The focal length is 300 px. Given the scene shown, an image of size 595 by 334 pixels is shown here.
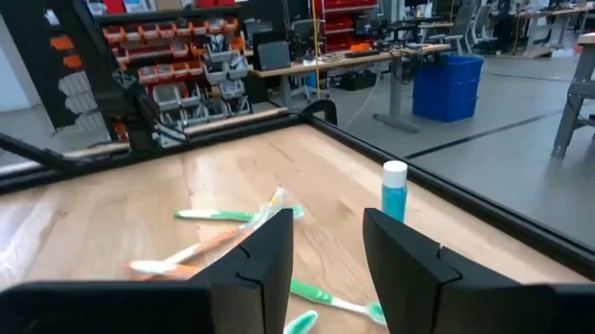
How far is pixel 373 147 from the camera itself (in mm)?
539

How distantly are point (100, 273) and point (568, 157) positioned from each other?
2.892 m

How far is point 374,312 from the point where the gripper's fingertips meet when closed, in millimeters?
178

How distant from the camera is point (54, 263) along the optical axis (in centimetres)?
35.4

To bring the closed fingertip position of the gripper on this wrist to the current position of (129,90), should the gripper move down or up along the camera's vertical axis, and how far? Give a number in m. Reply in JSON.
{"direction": "up", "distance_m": 0.166}

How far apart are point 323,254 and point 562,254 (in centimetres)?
22.7

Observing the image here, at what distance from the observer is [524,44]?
5252 millimetres

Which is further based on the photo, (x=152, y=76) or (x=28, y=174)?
(x=152, y=76)

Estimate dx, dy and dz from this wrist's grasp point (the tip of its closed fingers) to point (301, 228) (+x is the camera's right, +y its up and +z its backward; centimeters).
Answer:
(-0.7, -5.5, -26.0)

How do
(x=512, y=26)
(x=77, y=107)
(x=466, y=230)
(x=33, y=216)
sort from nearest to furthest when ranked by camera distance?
(x=466, y=230) → (x=33, y=216) → (x=77, y=107) → (x=512, y=26)

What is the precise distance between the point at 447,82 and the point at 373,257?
325.6cm

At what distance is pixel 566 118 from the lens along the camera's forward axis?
2194 millimetres

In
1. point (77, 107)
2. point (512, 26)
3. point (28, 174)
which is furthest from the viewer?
point (512, 26)

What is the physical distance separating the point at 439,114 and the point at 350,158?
2.961 m

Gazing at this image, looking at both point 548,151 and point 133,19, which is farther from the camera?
point 548,151

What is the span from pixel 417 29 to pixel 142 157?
198.46 inches

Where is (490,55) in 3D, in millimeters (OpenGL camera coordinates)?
(3606, 2144, -5626)

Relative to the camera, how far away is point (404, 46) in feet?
9.184

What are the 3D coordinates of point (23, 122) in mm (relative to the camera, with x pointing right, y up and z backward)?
(-3995, 667, -4337)

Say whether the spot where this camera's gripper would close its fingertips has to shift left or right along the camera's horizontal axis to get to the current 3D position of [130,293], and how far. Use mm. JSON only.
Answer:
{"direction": "left", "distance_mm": 30}

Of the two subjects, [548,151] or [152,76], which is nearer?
[152,76]

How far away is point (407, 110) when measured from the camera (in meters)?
3.540

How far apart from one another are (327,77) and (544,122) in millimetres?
2835

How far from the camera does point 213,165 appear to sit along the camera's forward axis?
565 mm

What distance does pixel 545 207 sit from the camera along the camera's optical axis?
1.712 metres

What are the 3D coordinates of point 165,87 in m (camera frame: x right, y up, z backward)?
(-0.932, 0.566, -2.089)

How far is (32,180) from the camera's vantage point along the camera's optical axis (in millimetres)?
551
